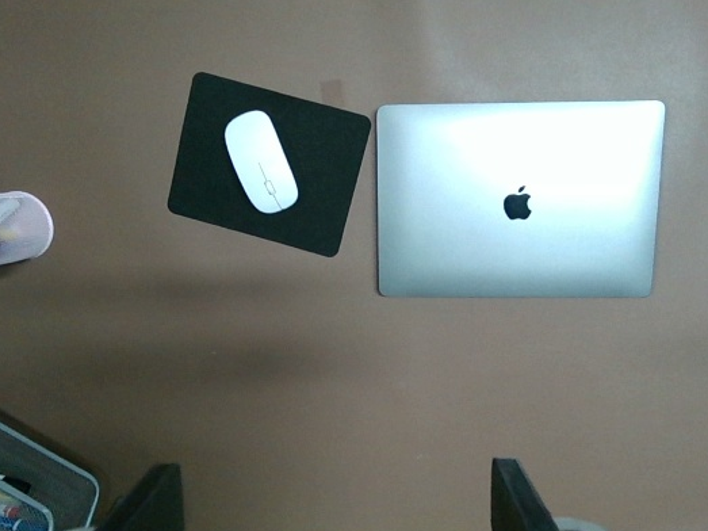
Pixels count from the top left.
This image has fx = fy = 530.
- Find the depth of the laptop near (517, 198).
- Close to 22 in.
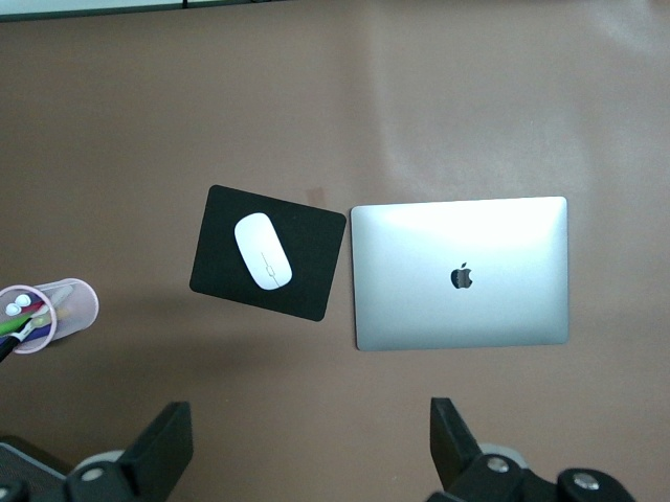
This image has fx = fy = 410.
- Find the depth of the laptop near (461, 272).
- Close to 23 in.
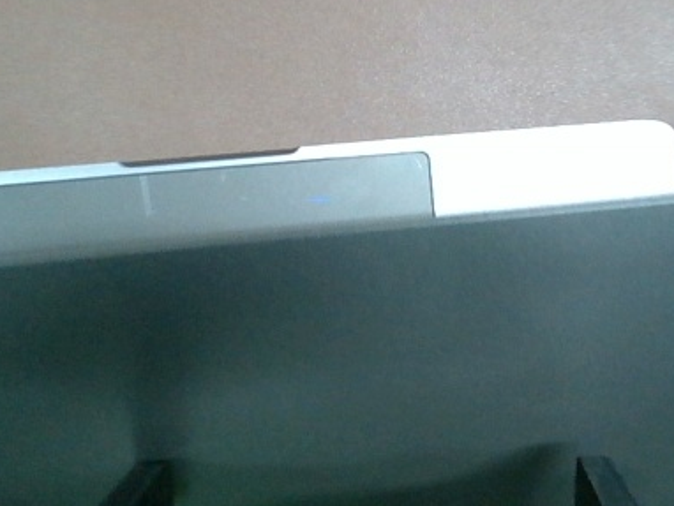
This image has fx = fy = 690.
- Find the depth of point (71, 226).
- Close to 9 in.
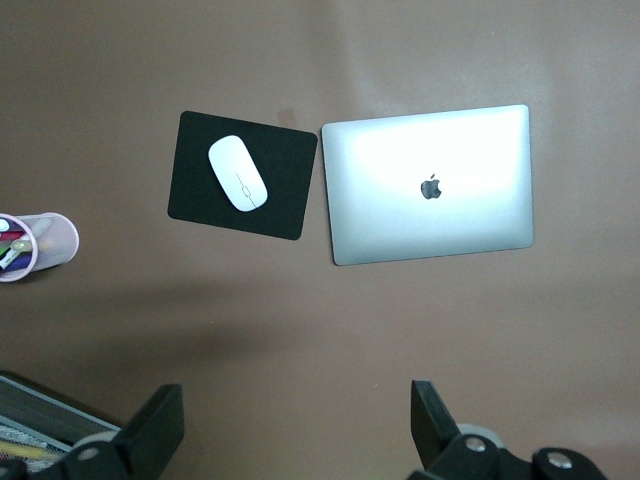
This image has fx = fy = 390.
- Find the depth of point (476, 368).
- Close to 24 in.
